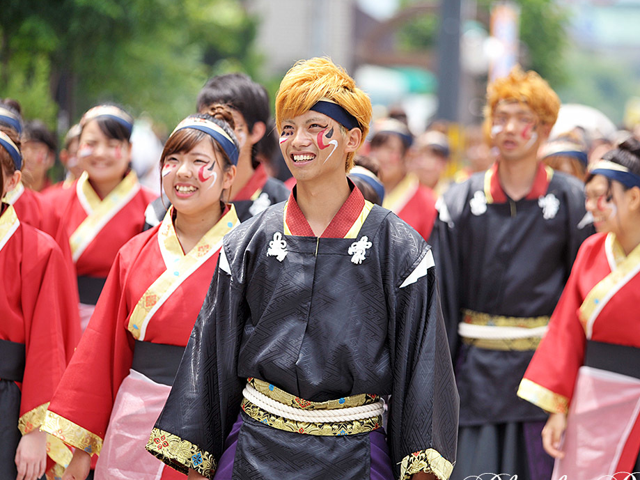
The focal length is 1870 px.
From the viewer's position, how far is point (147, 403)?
22.0 ft

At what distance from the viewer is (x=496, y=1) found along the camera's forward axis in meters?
52.1

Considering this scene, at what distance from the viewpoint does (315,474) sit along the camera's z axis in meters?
5.51

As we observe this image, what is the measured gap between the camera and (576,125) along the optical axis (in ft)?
57.9

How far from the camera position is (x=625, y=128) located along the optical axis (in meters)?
20.5

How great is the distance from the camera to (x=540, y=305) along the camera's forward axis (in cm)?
950

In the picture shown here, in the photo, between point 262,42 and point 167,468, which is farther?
point 262,42

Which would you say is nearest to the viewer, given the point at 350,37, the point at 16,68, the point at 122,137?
the point at 122,137

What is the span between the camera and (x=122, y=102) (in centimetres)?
2243

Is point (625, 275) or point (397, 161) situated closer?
point (625, 275)

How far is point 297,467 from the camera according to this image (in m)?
5.54

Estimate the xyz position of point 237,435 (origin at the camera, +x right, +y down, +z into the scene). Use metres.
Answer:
(-0.25, 0.60, 5.80)

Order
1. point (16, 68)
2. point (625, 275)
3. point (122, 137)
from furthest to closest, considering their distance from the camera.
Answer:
point (16, 68) > point (122, 137) > point (625, 275)

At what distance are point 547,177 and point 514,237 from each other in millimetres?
475

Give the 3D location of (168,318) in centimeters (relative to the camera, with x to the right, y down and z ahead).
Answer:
(-54, 28, 670)

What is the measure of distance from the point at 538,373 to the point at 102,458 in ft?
8.36

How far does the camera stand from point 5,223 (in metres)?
7.57

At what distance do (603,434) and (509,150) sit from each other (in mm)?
2036

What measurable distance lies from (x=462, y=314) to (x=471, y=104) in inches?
2298

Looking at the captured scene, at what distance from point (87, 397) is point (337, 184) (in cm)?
145

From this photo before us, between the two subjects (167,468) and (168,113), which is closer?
(167,468)

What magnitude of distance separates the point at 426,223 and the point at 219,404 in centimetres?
708

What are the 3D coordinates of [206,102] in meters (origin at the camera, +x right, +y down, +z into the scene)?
(-0.52, -0.63, 8.58)
